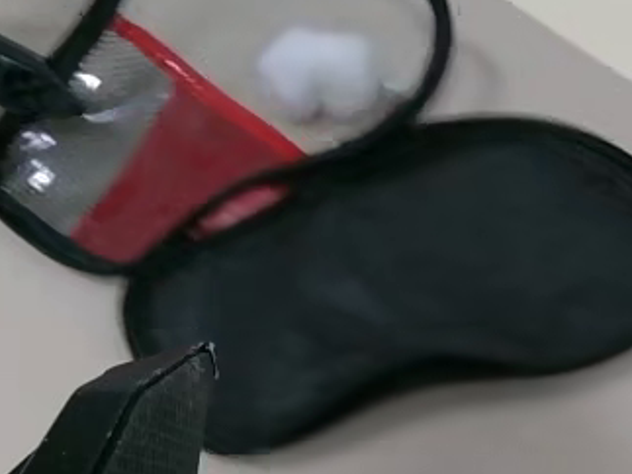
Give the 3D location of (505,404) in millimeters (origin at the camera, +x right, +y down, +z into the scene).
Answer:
(76, 67, 300)

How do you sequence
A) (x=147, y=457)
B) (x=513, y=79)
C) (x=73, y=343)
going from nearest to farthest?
(x=147, y=457) < (x=73, y=343) < (x=513, y=79)

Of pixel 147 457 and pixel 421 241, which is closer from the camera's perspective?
pixel 147 457

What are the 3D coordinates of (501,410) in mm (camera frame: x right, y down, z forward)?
(74, 69, 298)

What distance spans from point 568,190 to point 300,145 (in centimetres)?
13.7

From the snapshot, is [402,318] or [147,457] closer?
[147,457]

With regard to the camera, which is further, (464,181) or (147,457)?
(464,181)

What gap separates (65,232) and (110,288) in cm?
3.8

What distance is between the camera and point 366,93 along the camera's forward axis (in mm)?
408

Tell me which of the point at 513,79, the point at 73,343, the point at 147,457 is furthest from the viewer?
the point at 513,79

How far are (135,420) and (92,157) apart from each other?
1.063 ft

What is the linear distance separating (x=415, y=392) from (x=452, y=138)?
15.1 centimetres

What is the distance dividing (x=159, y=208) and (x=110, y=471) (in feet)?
0.971

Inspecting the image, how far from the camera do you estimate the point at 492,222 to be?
1.191 feet

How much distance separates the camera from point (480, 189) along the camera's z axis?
0.377 meters

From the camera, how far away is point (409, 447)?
0.286 meters

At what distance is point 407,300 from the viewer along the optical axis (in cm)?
33.0

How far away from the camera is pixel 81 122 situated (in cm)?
39.8

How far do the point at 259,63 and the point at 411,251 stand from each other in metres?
0.134

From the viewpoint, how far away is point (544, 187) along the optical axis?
0.379 meters

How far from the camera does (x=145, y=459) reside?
79 mm

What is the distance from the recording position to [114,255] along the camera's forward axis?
344 millimetres

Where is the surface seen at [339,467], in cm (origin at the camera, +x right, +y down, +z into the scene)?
(0.9, 8.5, 28.1)
